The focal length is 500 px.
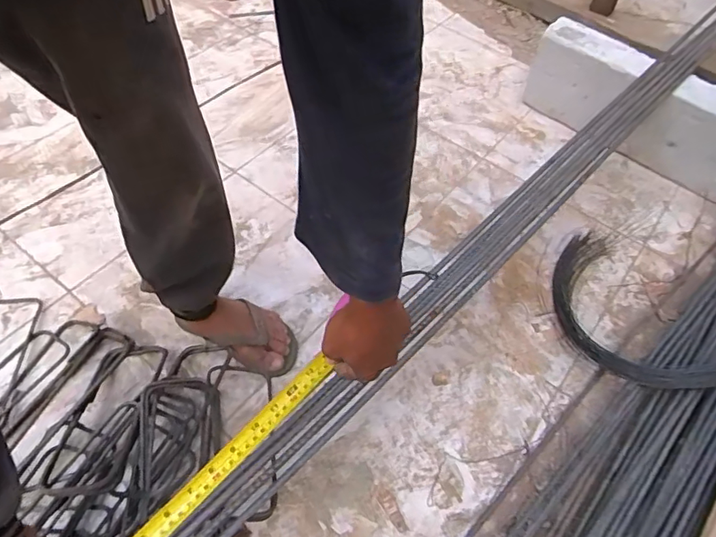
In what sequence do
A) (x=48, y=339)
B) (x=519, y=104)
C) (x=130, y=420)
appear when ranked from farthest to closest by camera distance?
(x=519, y=104) → (x=48, y=339) → (x=130, y=420)

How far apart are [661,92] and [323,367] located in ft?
3.314

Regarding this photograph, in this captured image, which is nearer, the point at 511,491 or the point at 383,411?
the point at 511,491

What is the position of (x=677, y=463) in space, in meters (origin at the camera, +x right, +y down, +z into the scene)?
(0.461, 0.282, 0.687)

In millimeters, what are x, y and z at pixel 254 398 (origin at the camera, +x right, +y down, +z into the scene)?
(-170, 215, 845)

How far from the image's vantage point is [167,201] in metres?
0.568

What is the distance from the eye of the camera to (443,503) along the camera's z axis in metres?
0.745

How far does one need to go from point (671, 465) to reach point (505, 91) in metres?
1.023

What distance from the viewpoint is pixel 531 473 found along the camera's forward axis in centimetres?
75.9

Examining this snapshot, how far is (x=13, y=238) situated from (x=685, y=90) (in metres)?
1.444

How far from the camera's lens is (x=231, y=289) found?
0.977 m

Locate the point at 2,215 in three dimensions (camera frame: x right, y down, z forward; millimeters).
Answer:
(-725, -110, 1084)

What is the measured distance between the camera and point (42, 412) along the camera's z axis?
2.718ft

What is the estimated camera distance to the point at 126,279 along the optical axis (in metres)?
0.981

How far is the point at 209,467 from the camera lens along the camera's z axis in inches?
19.44

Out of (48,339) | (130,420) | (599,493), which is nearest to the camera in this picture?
(599,493)

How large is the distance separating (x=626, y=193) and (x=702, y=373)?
517 mm

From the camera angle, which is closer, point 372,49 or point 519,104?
point 372,49

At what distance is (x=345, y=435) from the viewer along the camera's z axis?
807 millimetres

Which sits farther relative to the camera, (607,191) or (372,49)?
(607,191)

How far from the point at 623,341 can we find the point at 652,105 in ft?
1.678

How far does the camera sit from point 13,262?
101.3 centimetres

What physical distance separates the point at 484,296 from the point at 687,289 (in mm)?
405
